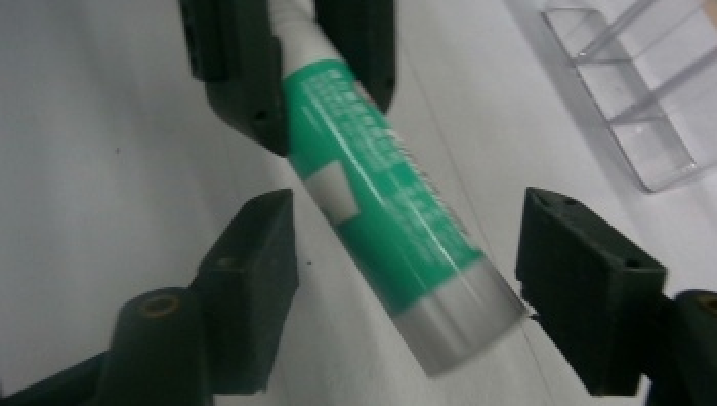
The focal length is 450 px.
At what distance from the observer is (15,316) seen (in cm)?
11.9

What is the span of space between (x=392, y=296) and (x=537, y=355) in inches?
4.15

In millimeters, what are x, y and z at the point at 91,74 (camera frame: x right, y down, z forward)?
(-91, -44, 153)

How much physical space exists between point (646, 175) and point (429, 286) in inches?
7.84

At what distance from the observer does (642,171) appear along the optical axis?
0.753 ft

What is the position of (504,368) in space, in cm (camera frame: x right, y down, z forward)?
(5.3, 6.0, 16.1)

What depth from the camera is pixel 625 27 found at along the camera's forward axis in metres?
0.223

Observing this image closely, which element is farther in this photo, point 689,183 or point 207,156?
point 689,183

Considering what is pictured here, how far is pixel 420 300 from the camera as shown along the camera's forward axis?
0.087 meters

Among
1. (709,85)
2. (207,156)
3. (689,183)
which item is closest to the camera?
(207,156)

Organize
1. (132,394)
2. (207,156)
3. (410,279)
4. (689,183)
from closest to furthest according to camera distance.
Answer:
(132,394), (410,279), (207,156), (689,183)

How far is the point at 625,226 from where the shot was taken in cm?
21.2

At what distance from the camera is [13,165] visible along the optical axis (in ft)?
0.438

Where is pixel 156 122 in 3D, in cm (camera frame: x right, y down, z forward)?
(-6.9, -2.8, 15.4)

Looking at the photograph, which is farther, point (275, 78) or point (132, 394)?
point (275, 78)

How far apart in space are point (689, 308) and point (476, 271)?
35mm

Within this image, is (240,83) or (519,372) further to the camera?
(519,372)

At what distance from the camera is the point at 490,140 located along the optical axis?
8.04 inches

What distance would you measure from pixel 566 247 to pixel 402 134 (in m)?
0.117

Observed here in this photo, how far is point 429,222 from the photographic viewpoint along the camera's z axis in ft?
0.292

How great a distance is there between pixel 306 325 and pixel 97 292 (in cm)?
6.1

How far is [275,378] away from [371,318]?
36 millimetres

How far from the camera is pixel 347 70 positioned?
0.103 m
